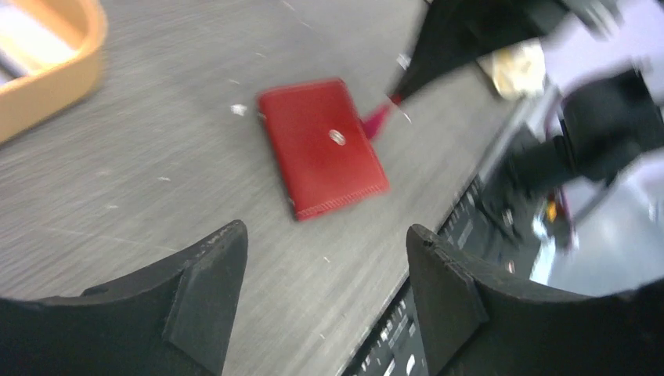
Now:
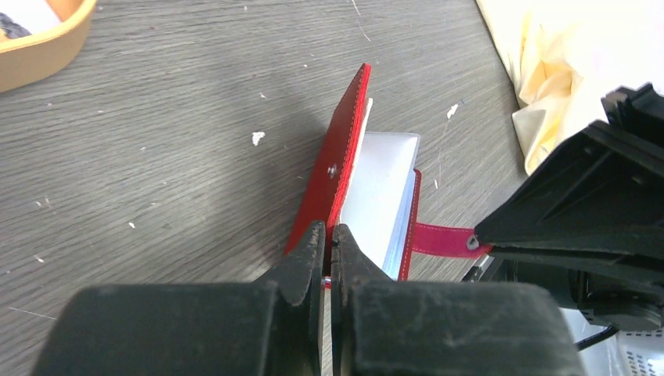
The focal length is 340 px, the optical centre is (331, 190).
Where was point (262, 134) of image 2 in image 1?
[240, 105]
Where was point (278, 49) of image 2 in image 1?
[234, 48]
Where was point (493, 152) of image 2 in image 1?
[458, 82]
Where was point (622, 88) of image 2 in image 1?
out of view
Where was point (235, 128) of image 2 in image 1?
[218, 106]
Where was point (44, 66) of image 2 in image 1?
[80, 84]
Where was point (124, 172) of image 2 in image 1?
[148, 146]
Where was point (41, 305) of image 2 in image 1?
[117, 234]
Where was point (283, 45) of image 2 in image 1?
[237, 44]
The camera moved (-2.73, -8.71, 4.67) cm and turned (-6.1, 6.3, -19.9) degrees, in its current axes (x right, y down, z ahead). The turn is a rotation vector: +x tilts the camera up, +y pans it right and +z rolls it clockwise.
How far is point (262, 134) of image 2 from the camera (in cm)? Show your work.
In image 1: (240, 105)
Lens distortion: small
Corrected for the turn = (240, 105) rotated by (6.1, -6.3, 19.9) degrees = (239, 28)
Disparity in y = 28 − 134 = -106 px
Pixels from centre = 28 − 190 = -162 px
Depth = (focal length × move down − pixels from centre × move ahead) / disparity = (340 × (-8.71) − (-162) × 4.67) / (-106) = (-2961.4 − (-756.54)) / (-106) = -2204.86 / (-106) = 20.8 cm
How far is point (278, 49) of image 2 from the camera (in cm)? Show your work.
In image 1: (234, 48)
Lens distortion: small
Corrected for the turn = (234, 48) rotated by (6.1, -6.3, 19.9) degrees = (253, -36)
Disparity in y = -36 − 49 = -85 px
Pixels from centre = -36 − 190 = -226 px
Depth = (focal length × move down − pixels from centre × move ahead) / disparity = (340 × (-8.71) − (-226) × 4.67) / (-85) = (-2961.4 − (-1055.42)) / (-85) = -1905.98 / (-85) = 22.4 cm
